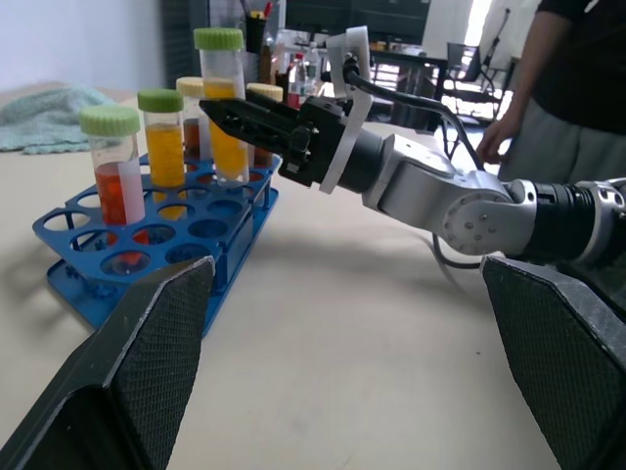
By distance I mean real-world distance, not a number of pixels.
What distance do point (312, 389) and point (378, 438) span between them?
43mm

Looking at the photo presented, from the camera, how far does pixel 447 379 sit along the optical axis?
234 millimetres

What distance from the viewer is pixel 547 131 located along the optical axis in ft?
3.224

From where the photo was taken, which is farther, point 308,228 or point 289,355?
point 308,228

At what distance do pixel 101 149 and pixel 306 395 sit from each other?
194 mm

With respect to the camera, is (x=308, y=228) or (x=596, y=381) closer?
(x=596, y=381)

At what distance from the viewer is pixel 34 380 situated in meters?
0.203

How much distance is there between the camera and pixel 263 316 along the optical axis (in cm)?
26.5

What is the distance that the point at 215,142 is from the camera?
1.024 feet

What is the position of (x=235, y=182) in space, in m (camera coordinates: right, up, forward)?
(-0.068, 0.045, 0.333)

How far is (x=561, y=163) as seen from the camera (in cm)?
98.5

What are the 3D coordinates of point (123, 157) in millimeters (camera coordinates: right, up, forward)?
(-122, 50, 245)

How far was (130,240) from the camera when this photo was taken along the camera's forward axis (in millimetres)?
250

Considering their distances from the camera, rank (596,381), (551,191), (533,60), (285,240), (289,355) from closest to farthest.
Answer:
1. (596,381)
2. (289,355)
3. (551,191)
4. (285,240)
5. (533,60)

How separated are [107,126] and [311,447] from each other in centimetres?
21.4

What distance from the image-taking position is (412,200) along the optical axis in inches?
11.45

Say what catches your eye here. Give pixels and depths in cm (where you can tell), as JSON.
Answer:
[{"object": "pale green cap", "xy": [110, 121], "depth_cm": 23.0}, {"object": "person", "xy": [558, 88]}]

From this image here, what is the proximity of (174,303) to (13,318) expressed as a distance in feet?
0.754
